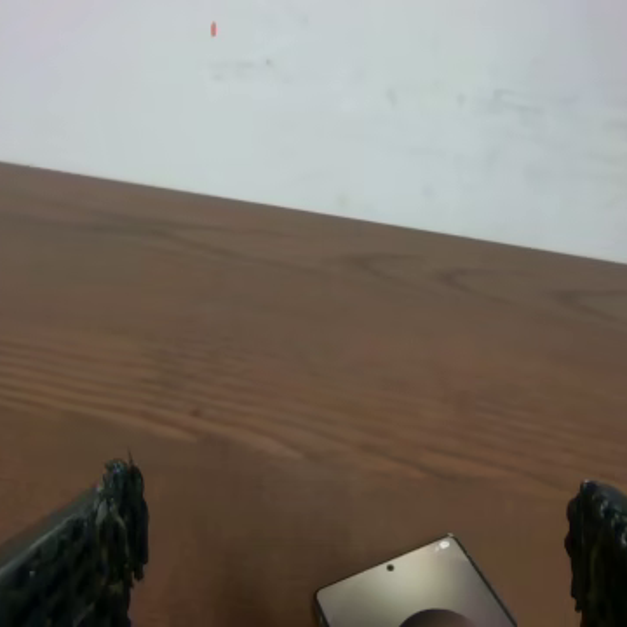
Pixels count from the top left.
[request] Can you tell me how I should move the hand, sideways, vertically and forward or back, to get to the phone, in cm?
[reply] right: 2.5; down: 14.9; forward: 10.1
